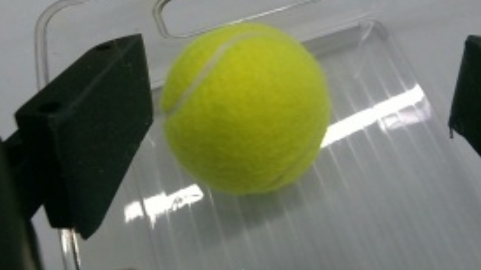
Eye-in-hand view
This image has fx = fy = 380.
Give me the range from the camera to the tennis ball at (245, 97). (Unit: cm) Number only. 12.7
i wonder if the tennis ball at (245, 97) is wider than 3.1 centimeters Yes.
